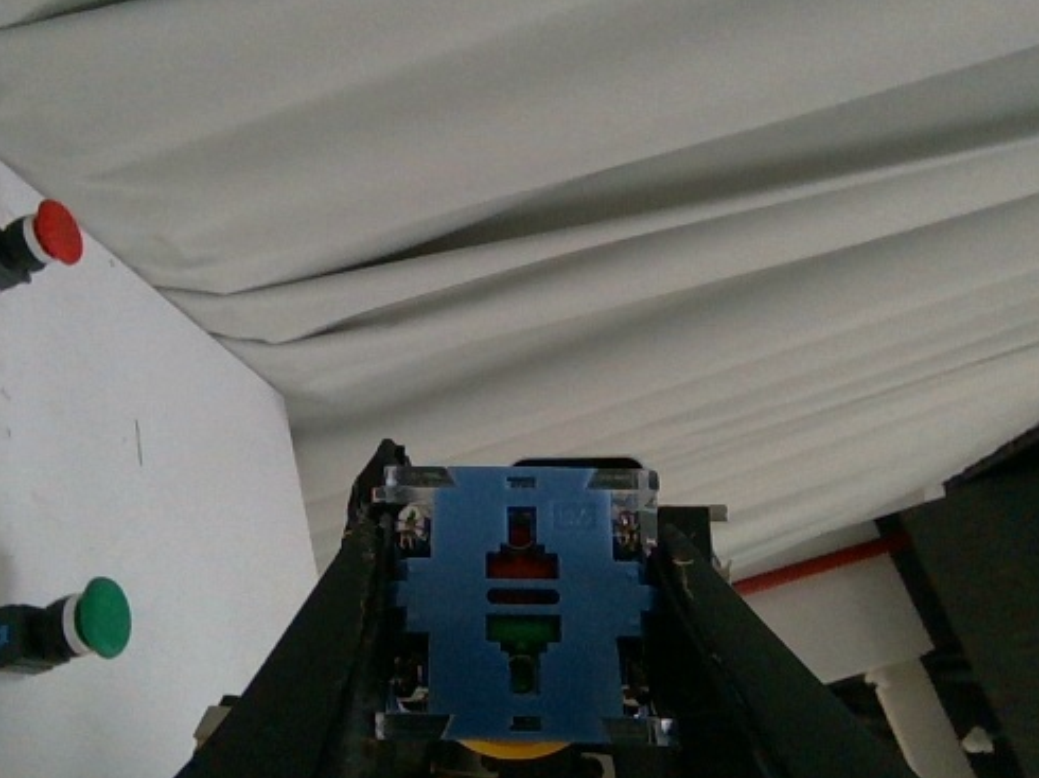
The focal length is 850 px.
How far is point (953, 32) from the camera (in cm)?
60.9
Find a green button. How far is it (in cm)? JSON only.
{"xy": [100, 611], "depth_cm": 39.4}
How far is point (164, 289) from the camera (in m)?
0.745
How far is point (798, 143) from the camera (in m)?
0.696
